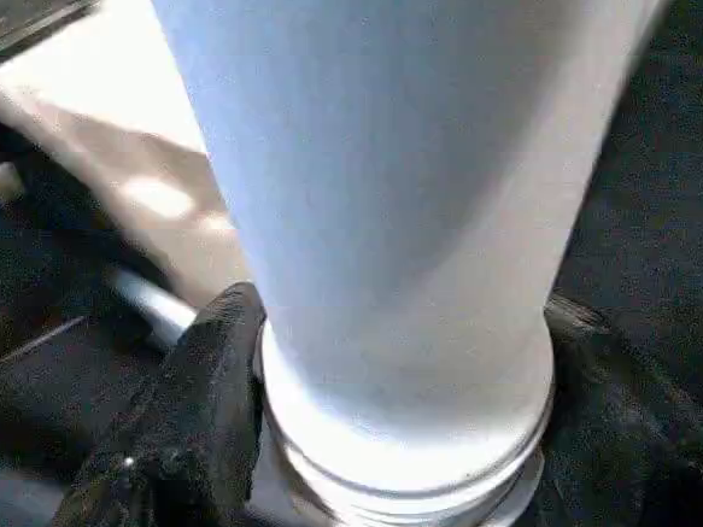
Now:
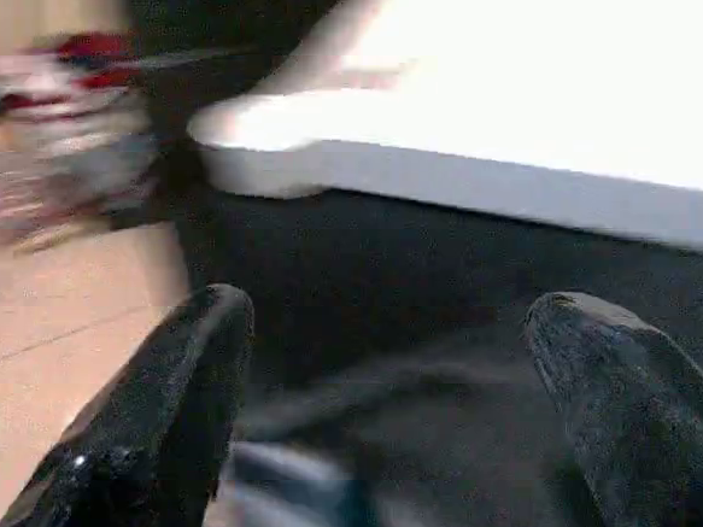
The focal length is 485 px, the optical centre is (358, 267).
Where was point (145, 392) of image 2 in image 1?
on the gripper
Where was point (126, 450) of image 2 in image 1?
on the gripper
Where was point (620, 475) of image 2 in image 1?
on the gripper
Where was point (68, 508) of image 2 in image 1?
on the gripper
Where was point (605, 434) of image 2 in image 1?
on the gripper
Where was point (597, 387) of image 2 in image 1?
on the gripper
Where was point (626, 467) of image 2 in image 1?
on the gripper
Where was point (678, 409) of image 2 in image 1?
on the gripper
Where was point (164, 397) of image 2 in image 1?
on the gripper
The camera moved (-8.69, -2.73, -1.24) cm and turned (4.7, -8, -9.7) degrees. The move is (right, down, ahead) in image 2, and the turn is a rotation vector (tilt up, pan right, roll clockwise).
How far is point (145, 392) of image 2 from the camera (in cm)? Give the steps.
In image 1: it moves with the camera, so can't triangulate
Depth ≈ 6.5 cm
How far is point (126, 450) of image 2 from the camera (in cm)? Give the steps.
In image 1: it moves with the camera, so can't triangulate
Depth ≈ 5.6 cm
